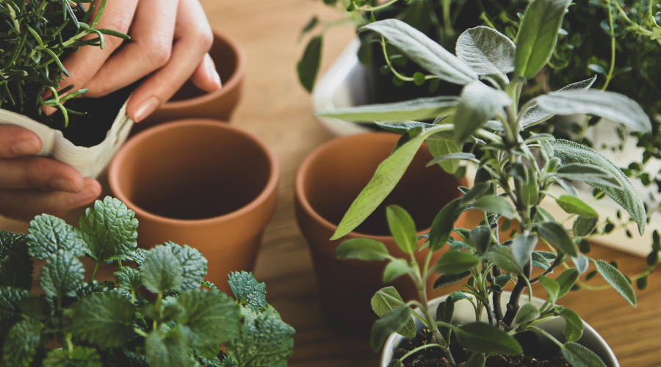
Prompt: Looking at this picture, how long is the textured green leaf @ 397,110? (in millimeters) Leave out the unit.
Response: 73

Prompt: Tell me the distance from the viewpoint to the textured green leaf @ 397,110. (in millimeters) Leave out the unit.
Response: 398

